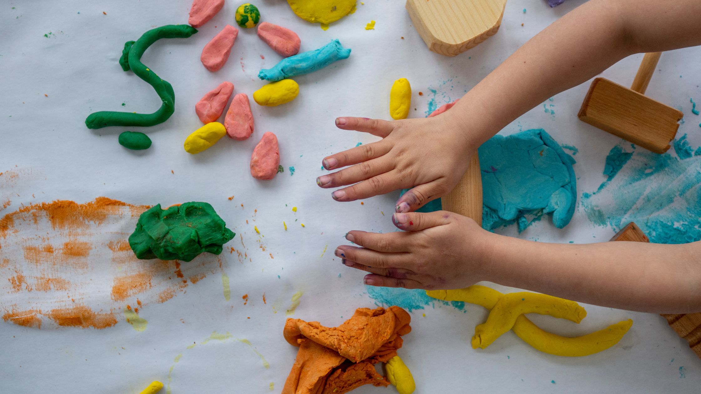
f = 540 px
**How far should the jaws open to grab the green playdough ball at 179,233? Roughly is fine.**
That'd be about 47 millimetres.

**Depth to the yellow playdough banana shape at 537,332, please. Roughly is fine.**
Maybe 479 millimetres.

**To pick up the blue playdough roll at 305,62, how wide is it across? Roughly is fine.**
Somewhere near 18 millimetres.

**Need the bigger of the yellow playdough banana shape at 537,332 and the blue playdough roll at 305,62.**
Going with the yellow playdough banana shape.

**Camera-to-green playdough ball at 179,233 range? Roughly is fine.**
446 millimetres from the camera.

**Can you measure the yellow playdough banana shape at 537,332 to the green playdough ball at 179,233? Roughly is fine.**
The distance is about 323 millimetres.

